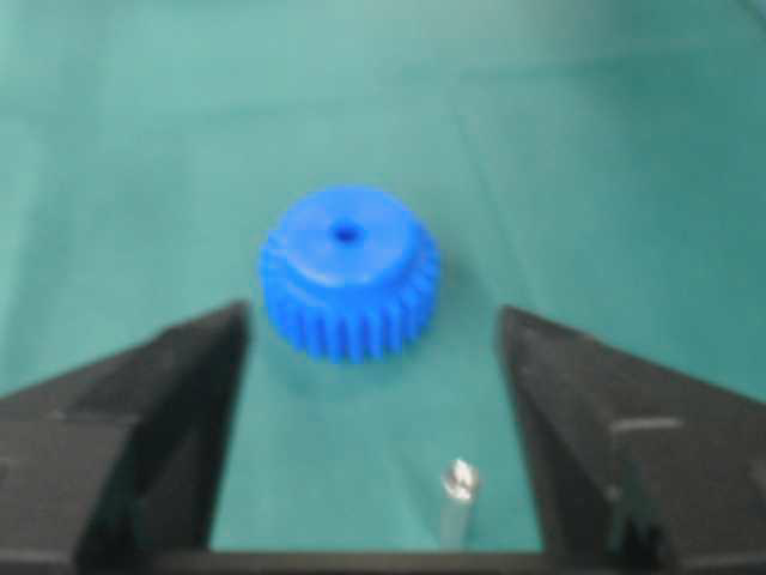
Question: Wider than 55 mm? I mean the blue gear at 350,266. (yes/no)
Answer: yes

